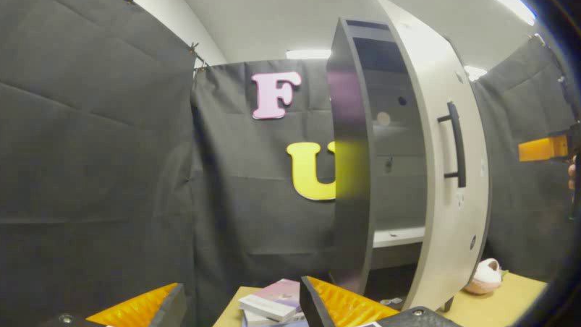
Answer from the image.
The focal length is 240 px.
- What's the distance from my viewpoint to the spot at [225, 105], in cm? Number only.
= 118.7
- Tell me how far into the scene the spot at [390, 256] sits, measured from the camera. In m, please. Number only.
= 0.662
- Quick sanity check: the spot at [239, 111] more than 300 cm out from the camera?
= No.
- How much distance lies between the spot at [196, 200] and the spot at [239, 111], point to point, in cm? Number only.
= 57.6
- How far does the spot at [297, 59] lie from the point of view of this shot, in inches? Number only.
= 50.6
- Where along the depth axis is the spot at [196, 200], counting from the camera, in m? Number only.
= 1.014
